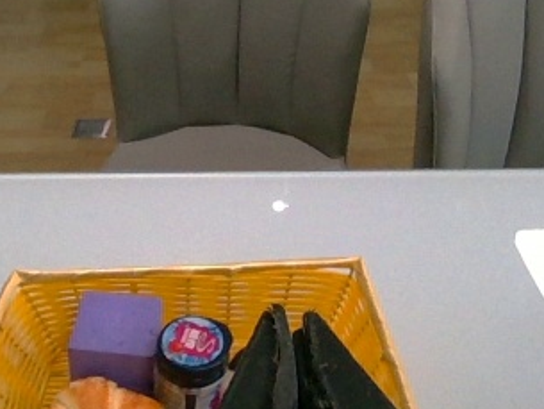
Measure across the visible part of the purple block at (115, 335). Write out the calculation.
Real size ≈ 6.2 cm
Endpoints: (109, 378), (121, 293)
Apparent size = √((121 - 109)² + (378 - 293)²) = 86 px
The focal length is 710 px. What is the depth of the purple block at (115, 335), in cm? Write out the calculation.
Distance from the camera = focal length · real size / apparent size = 710 · 6.2 / 86 = 51.2 cm
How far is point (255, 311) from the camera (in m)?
0.551
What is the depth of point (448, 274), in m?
0.650
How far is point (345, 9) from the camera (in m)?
1.113
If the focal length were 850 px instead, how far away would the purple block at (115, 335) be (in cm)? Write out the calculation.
Distance from the camera = focal length · real size / apparent size = 850 · 6.2 / 86 = 61.3 cm
